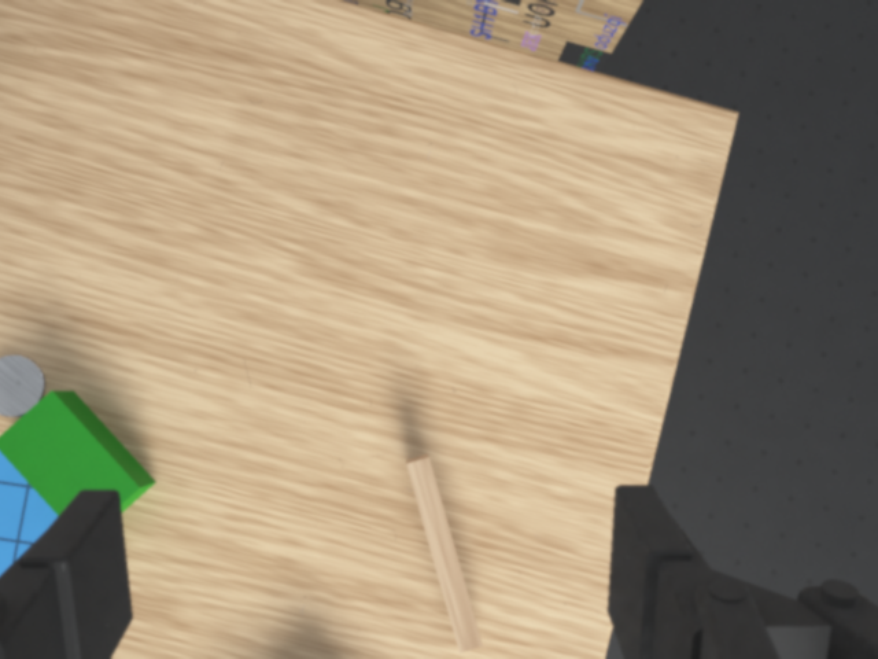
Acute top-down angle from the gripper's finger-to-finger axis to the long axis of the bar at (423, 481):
74 deg
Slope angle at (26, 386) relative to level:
0 deg
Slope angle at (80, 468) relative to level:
0 deg
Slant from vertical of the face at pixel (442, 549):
90 deg
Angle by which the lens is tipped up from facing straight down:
5 deg
